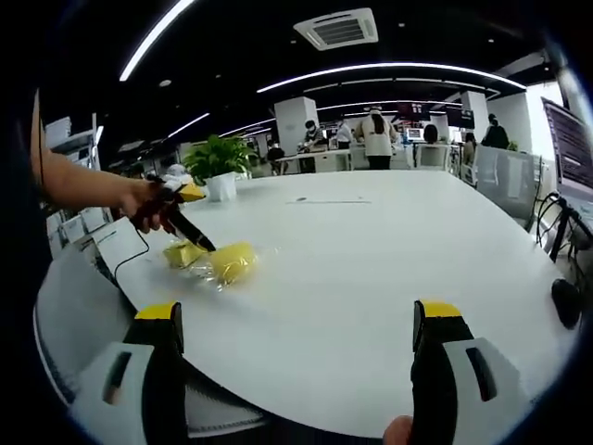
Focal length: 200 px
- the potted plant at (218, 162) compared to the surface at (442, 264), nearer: The surface at (442, 264)
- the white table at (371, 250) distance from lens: 32.9 cm
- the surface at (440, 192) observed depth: 55.0 cm
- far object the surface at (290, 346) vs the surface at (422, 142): The surface at (422, 142)
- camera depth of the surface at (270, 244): 41.8 cm
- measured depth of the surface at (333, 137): 400.4 cm
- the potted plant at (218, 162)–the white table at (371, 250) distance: 77.2 cm
